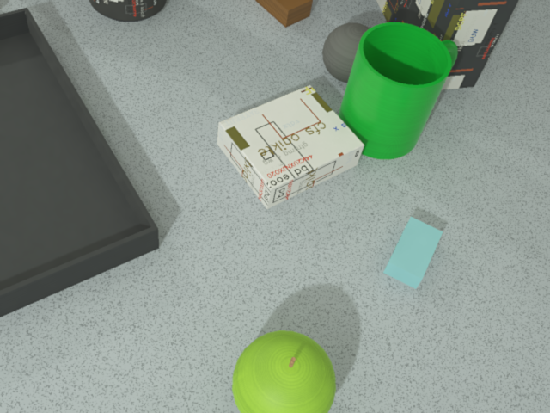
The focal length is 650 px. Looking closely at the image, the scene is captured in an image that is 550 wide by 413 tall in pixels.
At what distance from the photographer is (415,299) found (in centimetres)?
48.2

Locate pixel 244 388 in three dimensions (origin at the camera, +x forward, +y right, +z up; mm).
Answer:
(382, -18, -106)

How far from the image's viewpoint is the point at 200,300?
46.0 centimetres

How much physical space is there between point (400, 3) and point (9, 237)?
41.1 centimetres

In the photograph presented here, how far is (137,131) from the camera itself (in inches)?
21.27

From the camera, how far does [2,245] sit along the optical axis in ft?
1.52

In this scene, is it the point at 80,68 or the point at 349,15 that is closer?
the point at 80,68

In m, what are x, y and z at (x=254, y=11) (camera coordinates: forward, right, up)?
(0.645, -0.020, 0.192)

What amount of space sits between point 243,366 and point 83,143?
0.24m

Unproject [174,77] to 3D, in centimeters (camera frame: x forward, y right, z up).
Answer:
(58.0, -9.0, 11.5)

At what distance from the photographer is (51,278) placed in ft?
1.42

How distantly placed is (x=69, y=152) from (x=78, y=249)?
9.0 centimetres

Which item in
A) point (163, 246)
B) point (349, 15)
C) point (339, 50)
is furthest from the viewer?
point (349, 15)

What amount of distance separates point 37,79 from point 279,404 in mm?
353

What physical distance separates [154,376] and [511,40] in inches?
19.36

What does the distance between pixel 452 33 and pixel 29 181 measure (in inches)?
14.36

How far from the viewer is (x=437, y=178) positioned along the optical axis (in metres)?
0.55

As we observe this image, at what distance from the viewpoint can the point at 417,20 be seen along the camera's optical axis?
59.6cm

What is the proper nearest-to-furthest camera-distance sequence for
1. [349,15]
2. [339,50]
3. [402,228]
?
[402,228]
[339,50]
[349,15]

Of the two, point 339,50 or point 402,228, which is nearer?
point 402,228

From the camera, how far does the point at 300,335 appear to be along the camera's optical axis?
401 mm

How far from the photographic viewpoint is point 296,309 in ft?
1.53
